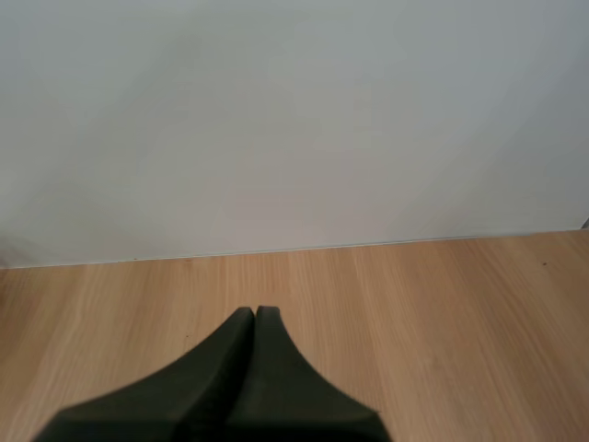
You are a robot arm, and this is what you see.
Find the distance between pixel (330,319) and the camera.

39.5 centimeters.

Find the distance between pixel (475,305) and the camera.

40.1 centimeters.

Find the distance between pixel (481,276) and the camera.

42.9 centimeters.

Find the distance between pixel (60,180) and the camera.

37.3 centimeters.

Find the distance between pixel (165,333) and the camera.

39.0 centimeters.

